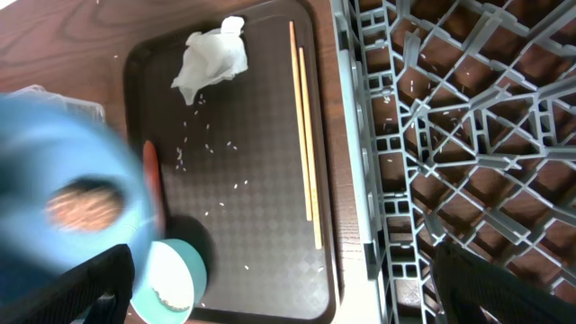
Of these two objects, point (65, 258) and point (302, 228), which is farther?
point (302, 228)

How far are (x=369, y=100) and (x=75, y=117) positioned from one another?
0.881 feet

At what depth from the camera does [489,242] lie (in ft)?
0.933

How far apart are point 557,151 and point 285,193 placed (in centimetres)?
26.6

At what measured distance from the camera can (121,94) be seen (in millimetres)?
465

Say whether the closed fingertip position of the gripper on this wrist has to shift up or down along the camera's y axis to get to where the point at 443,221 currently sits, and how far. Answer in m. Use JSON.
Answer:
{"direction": "down", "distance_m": 0.028}

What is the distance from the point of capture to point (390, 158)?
31.4 cm

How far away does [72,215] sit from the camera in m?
0.268

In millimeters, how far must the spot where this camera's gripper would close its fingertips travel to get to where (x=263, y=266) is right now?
302

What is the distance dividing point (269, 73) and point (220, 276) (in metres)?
0.281

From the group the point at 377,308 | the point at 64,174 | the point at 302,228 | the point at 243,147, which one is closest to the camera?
the point at 377,308

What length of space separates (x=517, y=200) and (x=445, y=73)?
139mm

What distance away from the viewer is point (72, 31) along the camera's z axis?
1.654 feet

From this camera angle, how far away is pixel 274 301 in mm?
374

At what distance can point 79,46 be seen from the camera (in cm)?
49.9

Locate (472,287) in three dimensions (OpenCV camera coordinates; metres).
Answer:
(0.049, 0.033, 0.075)

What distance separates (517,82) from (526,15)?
62mm

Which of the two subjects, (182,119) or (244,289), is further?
(182,119)

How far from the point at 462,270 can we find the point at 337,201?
0.263 m

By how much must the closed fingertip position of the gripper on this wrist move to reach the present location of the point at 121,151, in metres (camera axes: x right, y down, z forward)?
(-0.137, -0.042, 0.150)

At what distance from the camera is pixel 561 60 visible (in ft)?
0.837

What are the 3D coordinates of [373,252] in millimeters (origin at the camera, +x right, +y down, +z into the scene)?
(75, 79, 249)

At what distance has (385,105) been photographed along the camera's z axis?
31.9 cm

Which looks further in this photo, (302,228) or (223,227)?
(223,227)

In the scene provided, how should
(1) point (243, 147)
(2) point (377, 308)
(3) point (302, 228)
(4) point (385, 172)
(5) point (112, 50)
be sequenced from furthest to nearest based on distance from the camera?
1. (5) point (112, 50)
2. (1) point (243, 147)
3. (3) point (302, 228)
4. (4) point (385, 172)
5. (2) point (377, 308)

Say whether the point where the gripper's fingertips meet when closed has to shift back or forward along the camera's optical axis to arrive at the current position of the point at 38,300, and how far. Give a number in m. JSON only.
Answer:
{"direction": "back", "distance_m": 0.035}

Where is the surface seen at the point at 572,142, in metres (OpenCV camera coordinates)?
(0.251, -0.015, 0.253)
